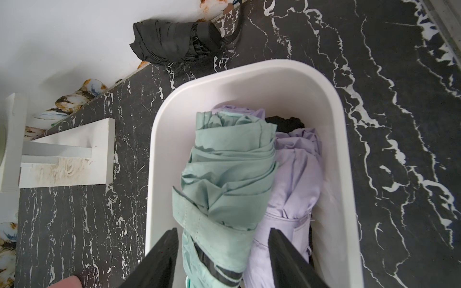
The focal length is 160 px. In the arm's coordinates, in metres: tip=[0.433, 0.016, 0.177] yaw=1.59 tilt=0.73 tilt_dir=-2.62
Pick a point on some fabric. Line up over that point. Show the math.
Fabric: at (298, 182)
Spot straight below the gripper: (267, 199)
Gap right in the image: about 0.043 m
Gap up in the image: about 0.029 m
Image right, in the arm's axes = (cos(yaw), sin(yaw)) = (cos(1.59), sin(1.59)) = (-0.019, 1.000)
Image up, in the arm's axes = (-sin(yaw), cos(yaw)) = (-1.000, -0.019)
Move = gap right * image right + gap up * image up = 0.043 * (-0.019, 1.000) + 0.029 * (-1.000, -0.019) = (-0.030, 0.042) m
Target = tip + move = (0.433, 0.016) + (-0.030, 0.042) = (0.403, 0.058) m
Distance to move = sqrt((-0.030)^2 + 0.042^2) = 0.052 m
Lined up to begin with (within 0.02 m)? 0.052 >= 0.02, so no
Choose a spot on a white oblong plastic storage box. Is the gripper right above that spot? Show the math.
White oblong plastic storage box: at (282, 86)
Spot straight below the gripper: (267, 199)
Gap right in the image: about 0.034 m
Gap up in the image: about 0.107 m
Image right, in the arm's axes = (cos(yaw), sin(yaw)) = (cos(1.59), sin(1.59)) = (-0.019, 1.000)
Image up, in the arm's axes = (-sin(yaw), cos(yaw)) = (-1.000, -0.019)
Move = gap right * image right + gap up * image up = 0.034 * (-0.019, 1.000) + 0.107 * (-1.000, -0.019) = (-0.108, 0.032) m
Target = tip + move = (0.433, 0.016) + (-0.108, 0.032) = (0.325, 0.048) m
Distance to move = sqrt((-0.108)^2 + 0.032^2) = 0.113 m
Lined up (within 0.02 m)? 0.113 >= 0.02, so no
